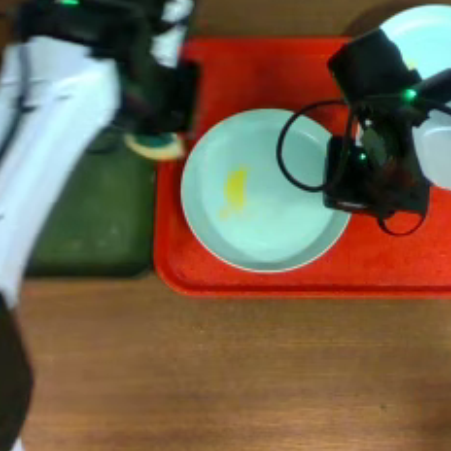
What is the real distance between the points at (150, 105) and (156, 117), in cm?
3.4
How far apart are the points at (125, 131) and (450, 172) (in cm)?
28.6
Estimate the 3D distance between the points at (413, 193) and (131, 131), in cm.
27.2
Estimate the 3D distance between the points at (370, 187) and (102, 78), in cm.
32.8
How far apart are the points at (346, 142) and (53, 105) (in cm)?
37.5
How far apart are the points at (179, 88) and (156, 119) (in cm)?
3.3
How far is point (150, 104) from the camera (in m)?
0.71
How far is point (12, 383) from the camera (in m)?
0.49
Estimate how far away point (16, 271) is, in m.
0.50
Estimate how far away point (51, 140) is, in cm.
51.7
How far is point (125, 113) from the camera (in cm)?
71.5
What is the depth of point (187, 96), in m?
0.75
